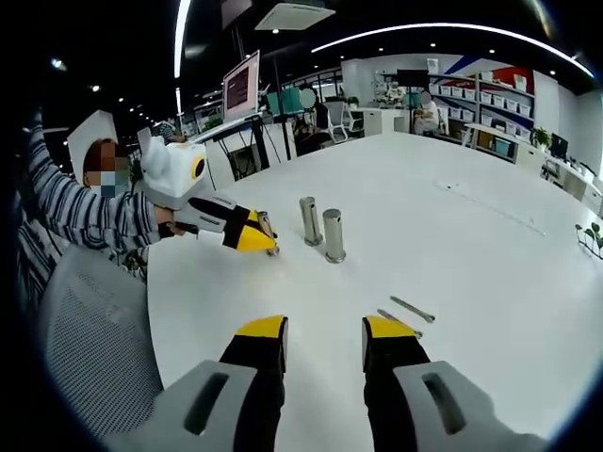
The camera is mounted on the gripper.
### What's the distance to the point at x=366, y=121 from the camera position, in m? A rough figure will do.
3.03

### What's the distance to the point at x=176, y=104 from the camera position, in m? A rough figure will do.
3.28

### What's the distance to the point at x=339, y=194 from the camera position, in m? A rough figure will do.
0.39

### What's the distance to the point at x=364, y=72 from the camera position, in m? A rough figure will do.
4.25

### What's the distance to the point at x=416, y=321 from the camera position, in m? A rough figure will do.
0.16

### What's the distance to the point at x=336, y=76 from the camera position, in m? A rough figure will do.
4.64

